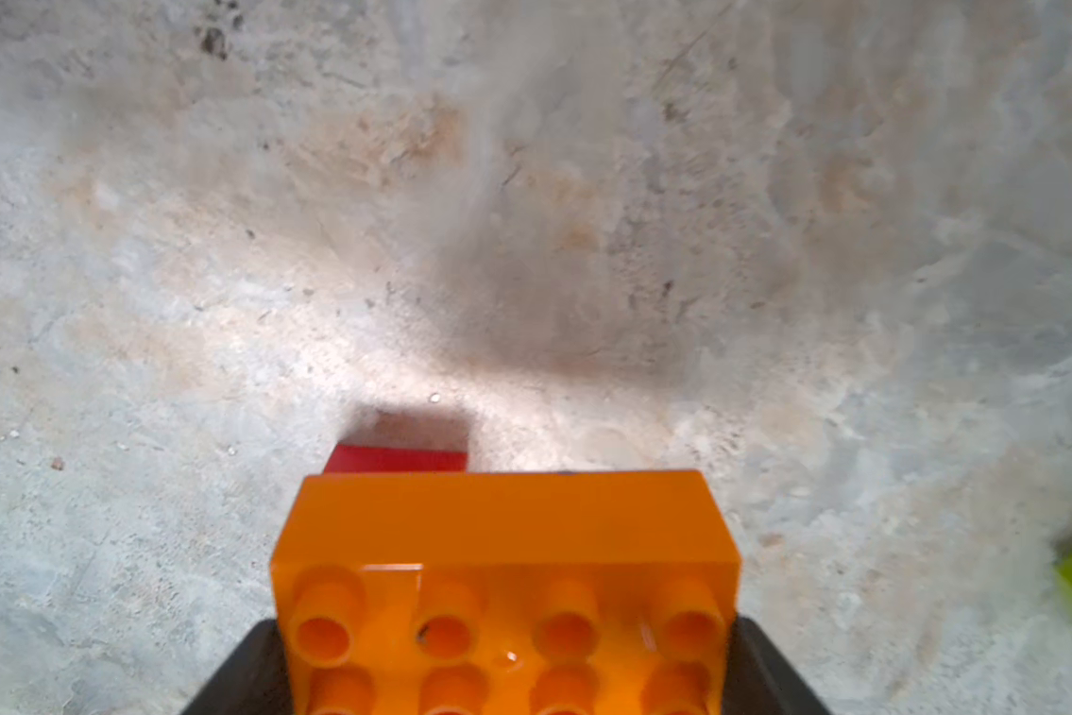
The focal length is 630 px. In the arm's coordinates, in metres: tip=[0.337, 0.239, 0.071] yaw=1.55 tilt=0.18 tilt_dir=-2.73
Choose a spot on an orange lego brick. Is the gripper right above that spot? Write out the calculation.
Orange lego brick: pixel (485, 607)
Where the gripper would land: (496, 647)
Offset right in the image ≈ -0.001 m
Offset up in the image ≈ 0.012 m
Image right, in the arm's axes = (cos(yaw), sin(yaw)) = (cos(1.55), sin(1.55)) = (0.021, 1.000)
Image up, in the arm's axes = (-sin(yaw), cos(yaw)) = (-1.000, 0.021)
Move = offset right · image right + offset up · image up = -0.001 · (0.021, 1.000) + 0.012 · (-1.000, 0.021) = (-0.012, -0.001) m
Target = tip + move = (0.337, 0.239) + (-0.012, -0.001) = (0.325, 0.238) m
Length of the move = √((-0.012)² + (-0.001)²) = 0.012 m
Lined up (within 0.02 m)? 0.012 < 0.02, so yes
